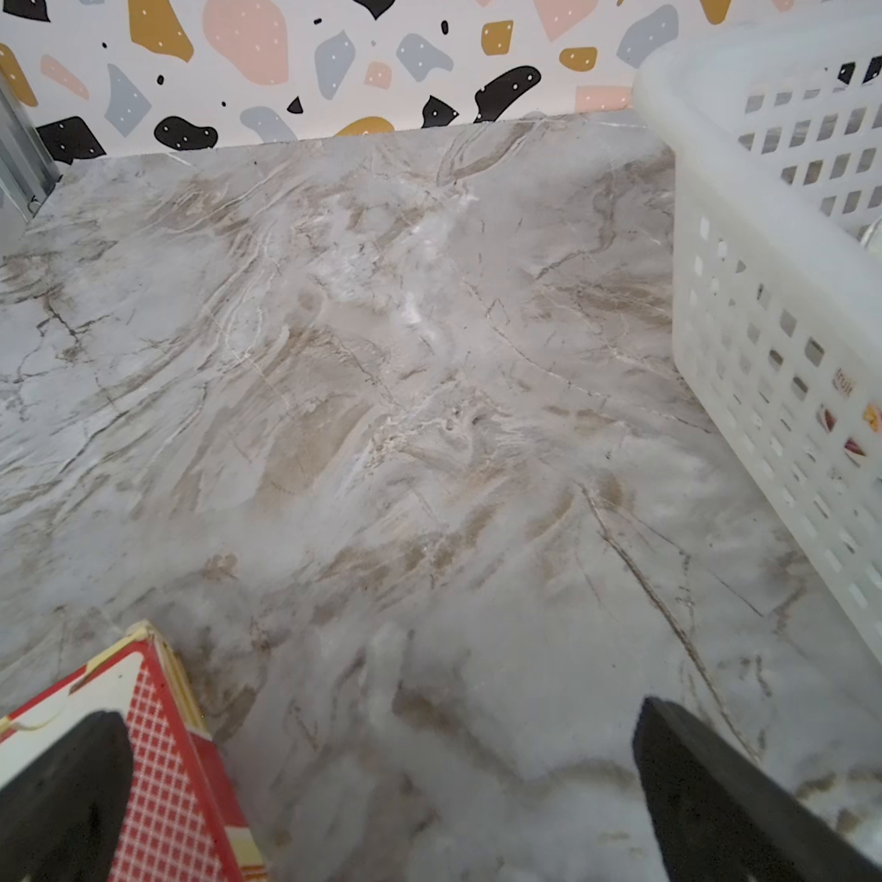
Q1. how far r the fingers from the red checked card box at <163, 757>
(Unit: inches) Number only.
A1. 3.2

